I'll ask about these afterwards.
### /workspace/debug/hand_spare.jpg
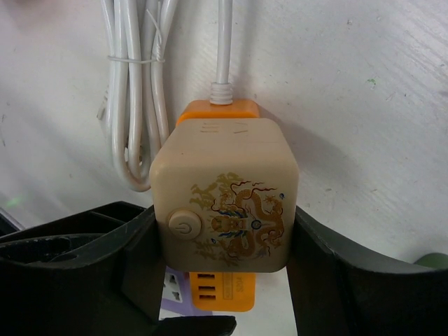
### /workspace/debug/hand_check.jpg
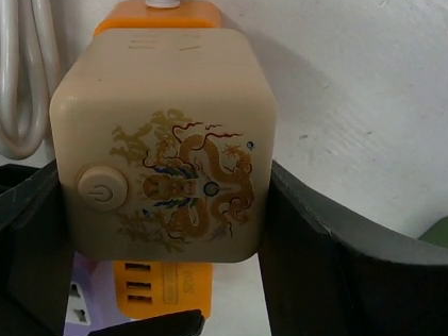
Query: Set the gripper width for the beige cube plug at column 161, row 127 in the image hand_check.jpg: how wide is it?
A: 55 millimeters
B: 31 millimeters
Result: A
